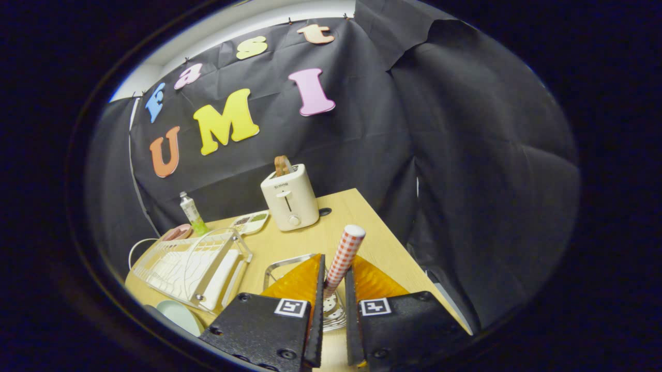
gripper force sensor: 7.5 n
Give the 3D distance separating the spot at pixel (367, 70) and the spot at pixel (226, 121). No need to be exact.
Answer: about 75 cm
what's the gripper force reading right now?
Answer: the gripper force sensor reads 7.5 n.
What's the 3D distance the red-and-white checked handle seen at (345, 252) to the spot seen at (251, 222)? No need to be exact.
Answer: about 56 cm
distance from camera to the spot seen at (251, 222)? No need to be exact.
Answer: about 55 cm
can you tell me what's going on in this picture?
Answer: a fisheye view shows a black gripper around a red-and-white patterned handle over a table with a toaster and other items, in front of a black curtain with colourful letters spelling "fast umi".
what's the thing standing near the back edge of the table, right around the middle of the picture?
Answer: that's a cream toaster with a slice of bread sticking out.
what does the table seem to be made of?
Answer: it looks like it's made of light-coloured wood.
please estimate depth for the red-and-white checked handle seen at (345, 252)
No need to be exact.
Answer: about 10 cm
